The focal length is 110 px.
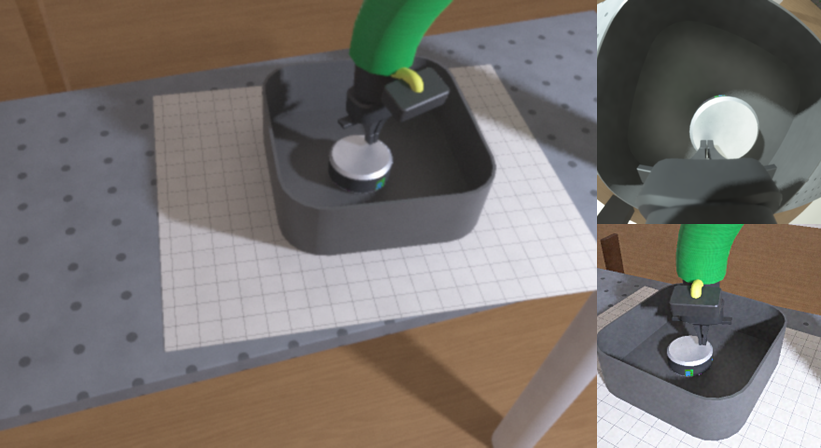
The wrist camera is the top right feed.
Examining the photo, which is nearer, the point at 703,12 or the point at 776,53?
the point at 703,12

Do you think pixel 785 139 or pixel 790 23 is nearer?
pixel 790 23

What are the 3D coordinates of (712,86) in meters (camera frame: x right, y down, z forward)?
(0.005, -0.034, 0.150)

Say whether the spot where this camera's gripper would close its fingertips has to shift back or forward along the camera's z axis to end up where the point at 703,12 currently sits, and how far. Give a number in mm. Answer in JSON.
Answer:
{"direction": "back", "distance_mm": 21}

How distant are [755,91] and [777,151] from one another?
11.8 cm

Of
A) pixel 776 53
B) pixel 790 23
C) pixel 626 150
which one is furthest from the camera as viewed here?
pixel 626 150

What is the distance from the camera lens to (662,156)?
171mm

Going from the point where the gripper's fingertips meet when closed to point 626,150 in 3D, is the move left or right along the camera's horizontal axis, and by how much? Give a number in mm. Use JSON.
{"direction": "left", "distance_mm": 145}

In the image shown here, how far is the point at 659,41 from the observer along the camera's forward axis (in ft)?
0.438

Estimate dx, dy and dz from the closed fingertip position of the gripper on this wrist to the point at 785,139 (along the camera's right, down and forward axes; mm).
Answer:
(138, 12, 44)

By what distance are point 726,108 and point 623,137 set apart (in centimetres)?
17.3

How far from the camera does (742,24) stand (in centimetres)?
10.3

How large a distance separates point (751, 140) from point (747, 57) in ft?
0.365

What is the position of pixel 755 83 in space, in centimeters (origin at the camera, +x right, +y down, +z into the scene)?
(6.7, -4.0, 15.0)

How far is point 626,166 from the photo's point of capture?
14.2 centimetres

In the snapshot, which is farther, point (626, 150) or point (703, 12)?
point (626, 150)

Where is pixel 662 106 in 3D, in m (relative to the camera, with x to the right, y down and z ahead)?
(-0.067, -0.008, 0.154)

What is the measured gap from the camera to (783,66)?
0.473ft

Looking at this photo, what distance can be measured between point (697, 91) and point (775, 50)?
0.127 meters

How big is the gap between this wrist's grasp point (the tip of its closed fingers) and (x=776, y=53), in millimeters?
158

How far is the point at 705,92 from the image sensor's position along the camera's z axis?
15.1cm

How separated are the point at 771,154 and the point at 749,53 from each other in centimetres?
17.2

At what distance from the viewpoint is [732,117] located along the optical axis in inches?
4.84

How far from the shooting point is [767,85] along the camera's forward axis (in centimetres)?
15.0

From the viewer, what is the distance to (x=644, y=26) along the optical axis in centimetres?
9.5

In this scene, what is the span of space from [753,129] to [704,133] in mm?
58

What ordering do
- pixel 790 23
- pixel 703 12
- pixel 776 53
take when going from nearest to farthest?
pixel 790 23 < pixel 703 12 < pixel 776 53
